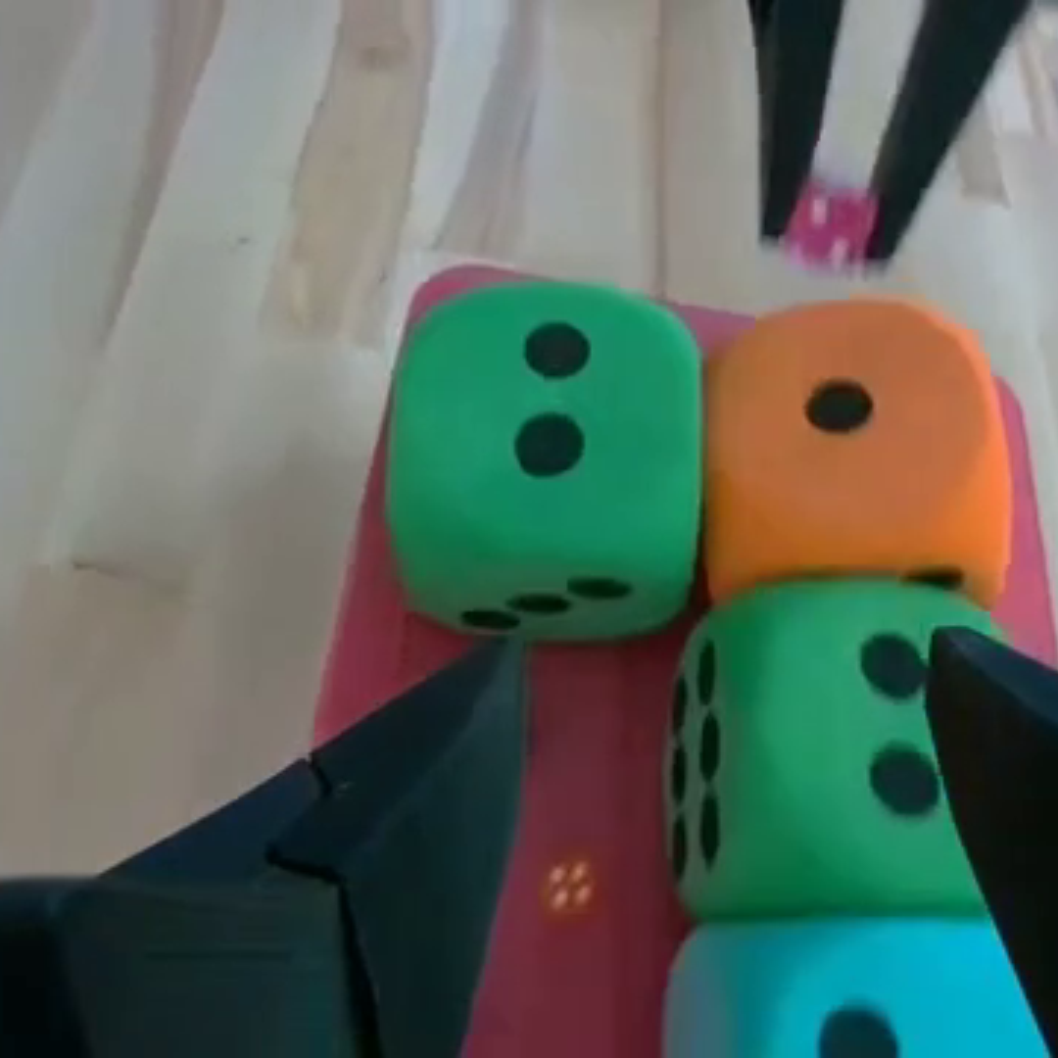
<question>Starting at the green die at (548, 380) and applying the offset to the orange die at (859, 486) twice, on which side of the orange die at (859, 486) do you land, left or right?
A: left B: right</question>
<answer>B</answer>
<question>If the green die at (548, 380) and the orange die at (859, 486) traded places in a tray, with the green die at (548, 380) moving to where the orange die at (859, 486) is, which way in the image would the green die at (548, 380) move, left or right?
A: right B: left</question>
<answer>A</answer>
